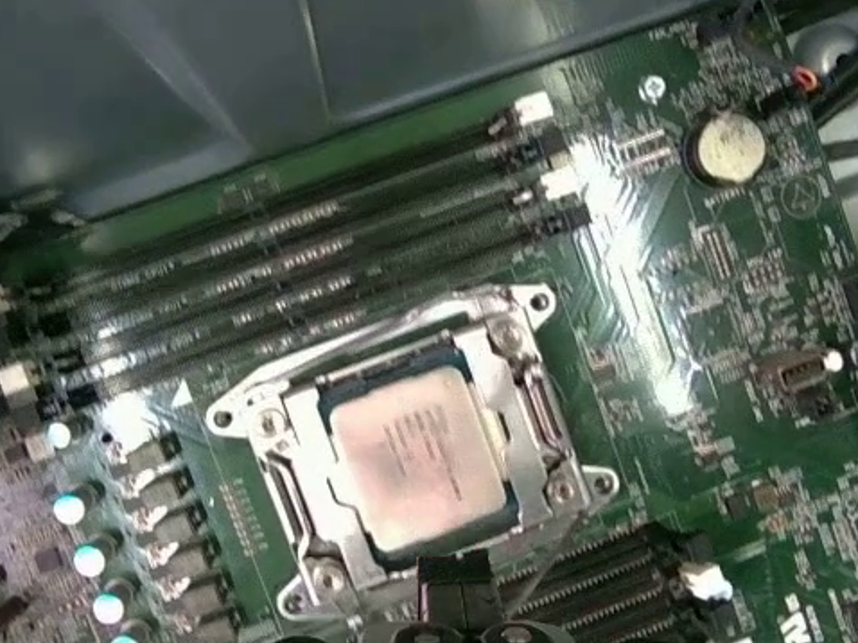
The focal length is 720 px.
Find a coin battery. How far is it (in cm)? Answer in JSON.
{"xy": [724, 144], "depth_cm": 20.1}
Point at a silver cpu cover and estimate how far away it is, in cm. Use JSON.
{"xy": [535, 408], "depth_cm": 19.9}
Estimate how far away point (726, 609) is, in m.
0.190
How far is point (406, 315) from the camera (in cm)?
19.8
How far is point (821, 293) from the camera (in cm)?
21.0
